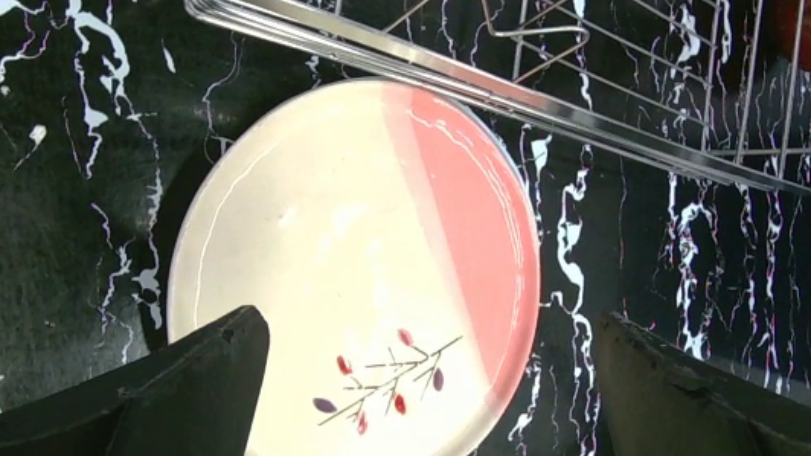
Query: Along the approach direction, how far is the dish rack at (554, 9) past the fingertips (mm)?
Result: Roughly 281 mm.
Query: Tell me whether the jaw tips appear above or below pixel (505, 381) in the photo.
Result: Above.
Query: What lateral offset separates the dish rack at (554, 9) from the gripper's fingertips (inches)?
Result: Right 2.9 in.
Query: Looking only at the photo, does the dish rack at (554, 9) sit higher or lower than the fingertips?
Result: Higher.
